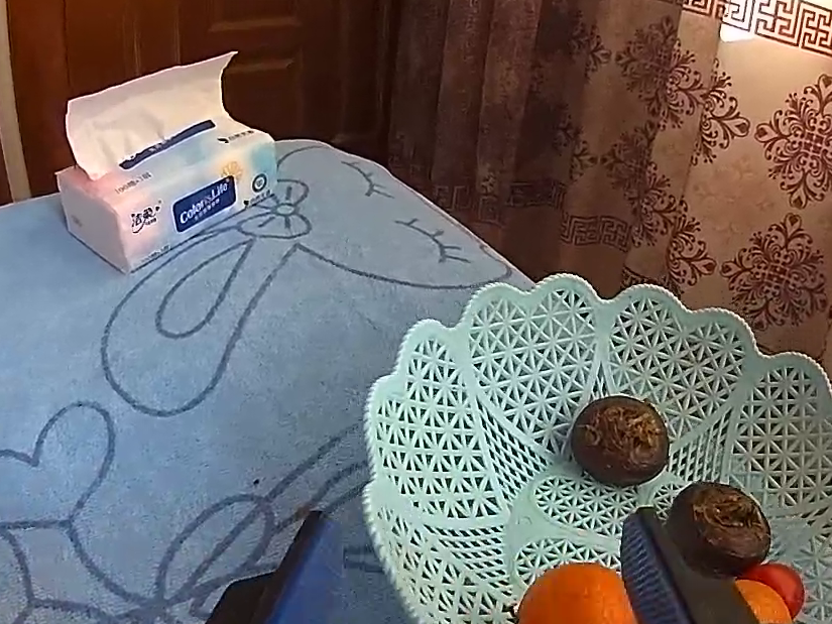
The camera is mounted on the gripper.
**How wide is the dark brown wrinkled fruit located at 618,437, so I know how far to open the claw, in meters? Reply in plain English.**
To grasp the dark brown wrinkled fruit located at 618,437, the gripper must open about 0.040 meters.

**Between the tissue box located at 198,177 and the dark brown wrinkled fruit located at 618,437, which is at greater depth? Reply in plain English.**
Of the tissue box located at 198,177 and the dark brown wrinkled fruit located at 618,437, the one sitting further away is the tissue box.

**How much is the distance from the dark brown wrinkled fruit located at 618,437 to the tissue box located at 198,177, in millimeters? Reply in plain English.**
The distance separating the dark brown wrinkled fruit located at 618,437 and the tissue box located at 198,177 is roughly 280 millimeters.

